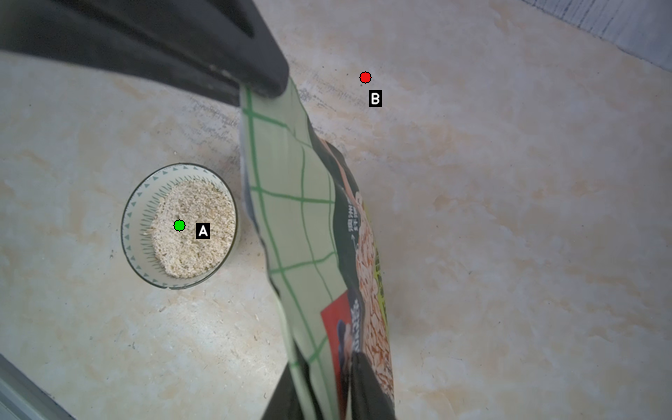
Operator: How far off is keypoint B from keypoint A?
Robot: 10.7 in
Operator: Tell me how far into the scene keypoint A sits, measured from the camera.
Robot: 9.4 in
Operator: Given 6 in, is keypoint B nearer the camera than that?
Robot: No
